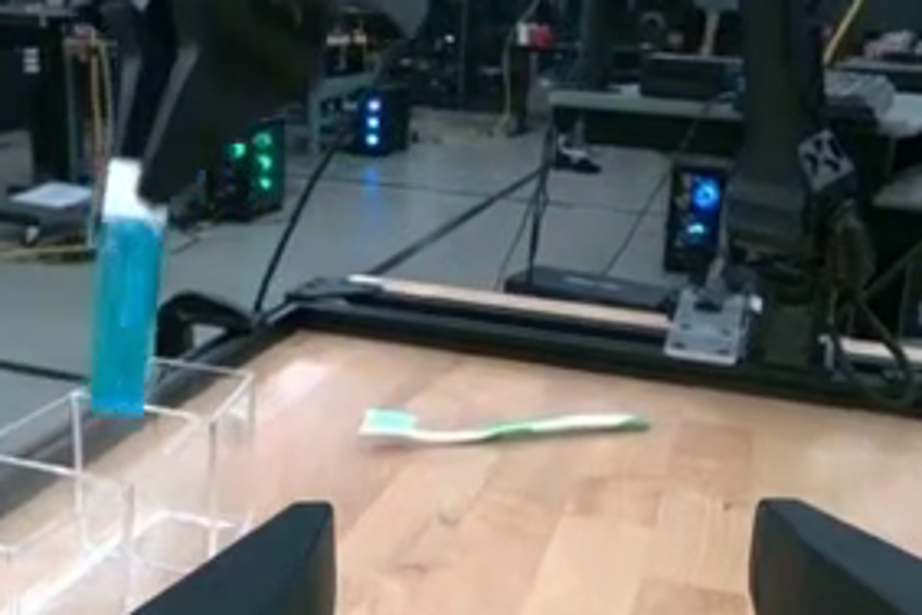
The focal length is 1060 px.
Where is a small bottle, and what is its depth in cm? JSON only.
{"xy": [129, 237], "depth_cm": 37.2}
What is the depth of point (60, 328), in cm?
333.8
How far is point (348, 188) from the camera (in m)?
5.261
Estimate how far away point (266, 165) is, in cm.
491.9
